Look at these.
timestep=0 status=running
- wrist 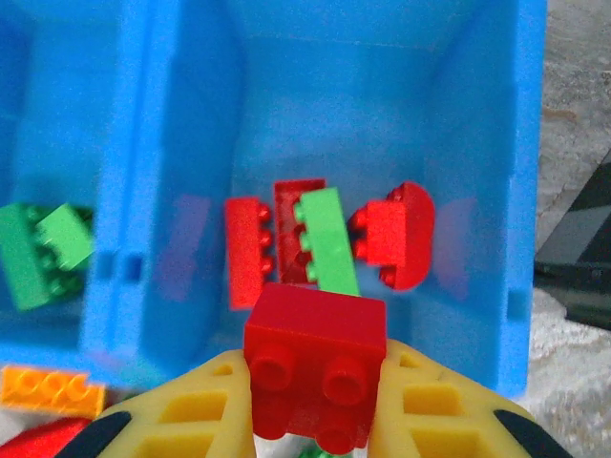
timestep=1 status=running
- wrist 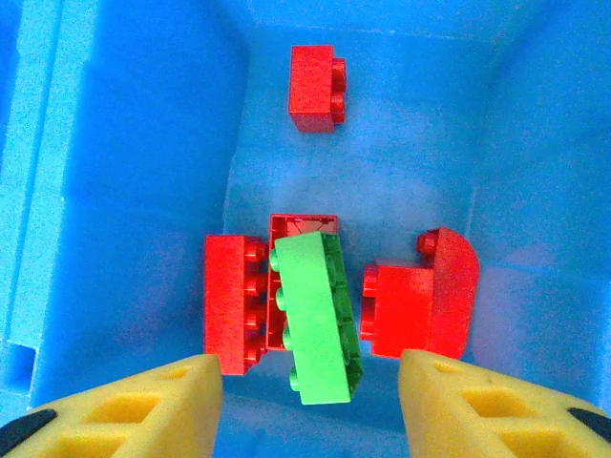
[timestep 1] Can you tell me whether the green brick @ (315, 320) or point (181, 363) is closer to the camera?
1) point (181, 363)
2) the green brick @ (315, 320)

1

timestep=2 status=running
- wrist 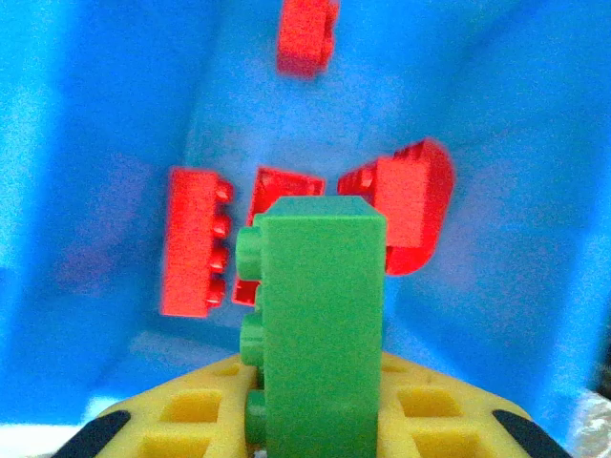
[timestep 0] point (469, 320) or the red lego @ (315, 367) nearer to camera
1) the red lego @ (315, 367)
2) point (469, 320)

1

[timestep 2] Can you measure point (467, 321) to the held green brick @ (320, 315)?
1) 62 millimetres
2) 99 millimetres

2

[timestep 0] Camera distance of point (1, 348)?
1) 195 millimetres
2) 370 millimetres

1

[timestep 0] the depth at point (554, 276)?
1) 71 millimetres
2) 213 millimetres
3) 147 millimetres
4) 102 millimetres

2

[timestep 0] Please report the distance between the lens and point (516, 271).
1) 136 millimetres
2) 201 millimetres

1

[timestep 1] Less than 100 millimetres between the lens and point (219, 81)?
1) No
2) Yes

1

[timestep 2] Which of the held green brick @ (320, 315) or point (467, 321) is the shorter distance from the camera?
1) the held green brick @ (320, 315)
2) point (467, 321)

1

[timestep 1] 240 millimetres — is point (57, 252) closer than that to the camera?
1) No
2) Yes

2

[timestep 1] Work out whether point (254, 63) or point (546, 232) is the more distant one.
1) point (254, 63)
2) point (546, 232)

1

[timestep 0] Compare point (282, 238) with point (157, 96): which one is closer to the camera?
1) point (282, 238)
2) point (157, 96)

2

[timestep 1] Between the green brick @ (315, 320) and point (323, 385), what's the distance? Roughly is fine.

24 millimetres

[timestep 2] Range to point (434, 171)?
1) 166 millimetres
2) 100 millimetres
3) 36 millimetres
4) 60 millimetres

1

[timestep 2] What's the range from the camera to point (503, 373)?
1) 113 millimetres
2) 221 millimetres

1

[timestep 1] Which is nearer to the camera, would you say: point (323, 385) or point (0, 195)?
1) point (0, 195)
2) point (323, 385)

1

